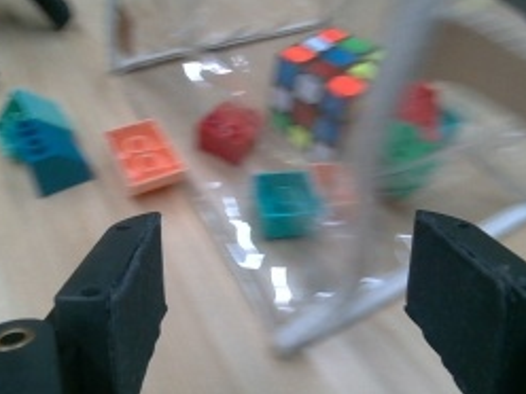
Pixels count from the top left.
Question: Does the width of the blue block at (287, 200) exceed 49 millimetres?
Answer: no

Question: What's the distance from my viewpoint to the blue block at (287, 200)? (Unit: millimeters) Tell me briefly.
Answer: Looks like 251 millimetres.

